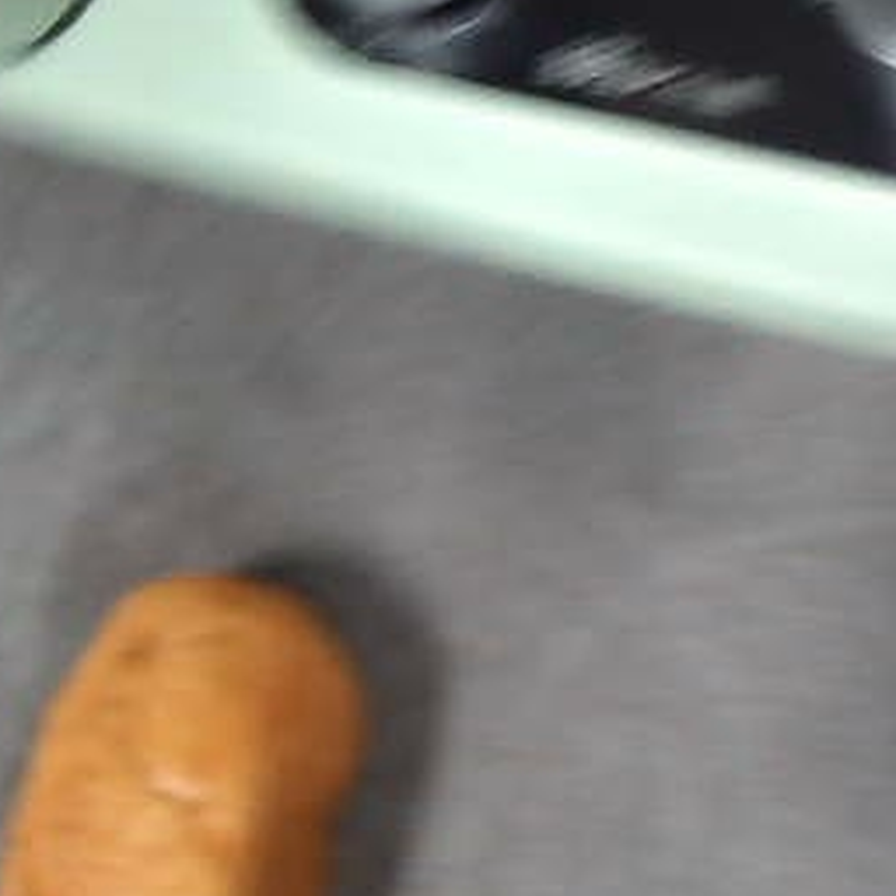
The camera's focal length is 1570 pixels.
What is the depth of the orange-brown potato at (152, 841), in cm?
26.8
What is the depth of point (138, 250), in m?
0.316
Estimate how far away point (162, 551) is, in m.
0.306
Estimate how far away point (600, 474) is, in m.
0.278
